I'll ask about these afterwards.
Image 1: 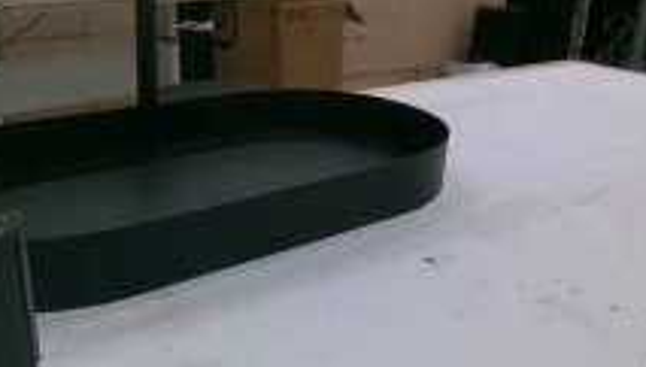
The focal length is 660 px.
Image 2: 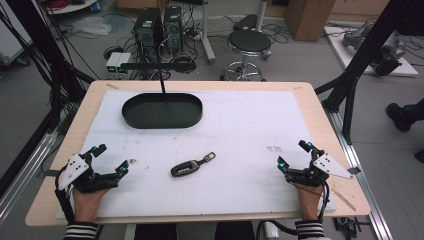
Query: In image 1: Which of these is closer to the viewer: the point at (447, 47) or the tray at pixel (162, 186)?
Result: the tray at pixel (162, 186)
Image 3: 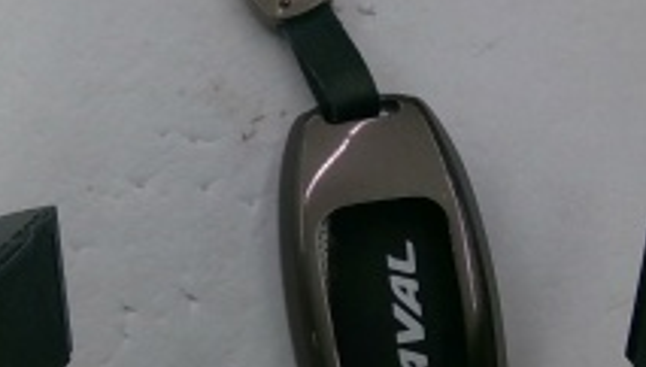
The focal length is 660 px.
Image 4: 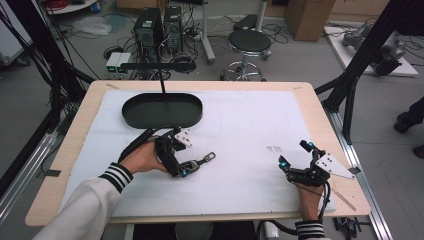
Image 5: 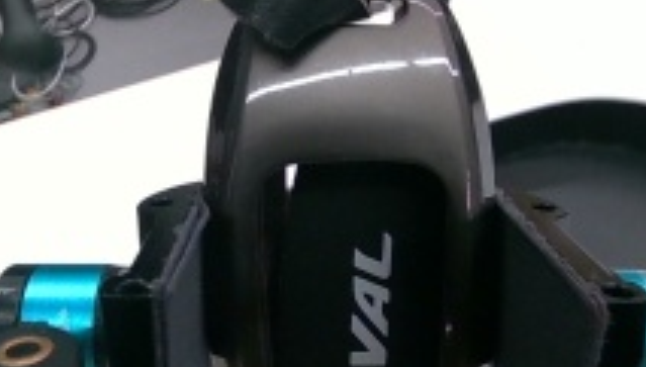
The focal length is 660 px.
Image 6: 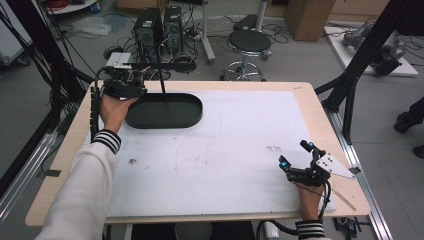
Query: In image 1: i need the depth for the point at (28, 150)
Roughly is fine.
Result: about 1 foot
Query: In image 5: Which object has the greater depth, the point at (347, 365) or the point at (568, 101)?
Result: the point at (568, 101)
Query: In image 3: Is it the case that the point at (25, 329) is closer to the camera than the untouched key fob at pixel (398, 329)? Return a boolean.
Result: true
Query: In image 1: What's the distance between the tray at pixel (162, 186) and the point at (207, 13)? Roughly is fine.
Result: about 7 feet
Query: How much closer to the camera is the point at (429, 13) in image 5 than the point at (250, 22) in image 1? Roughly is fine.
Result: 7 feet
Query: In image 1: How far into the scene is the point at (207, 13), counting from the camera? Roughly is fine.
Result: about 8 feet
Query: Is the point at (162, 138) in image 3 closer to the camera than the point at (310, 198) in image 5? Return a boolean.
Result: false
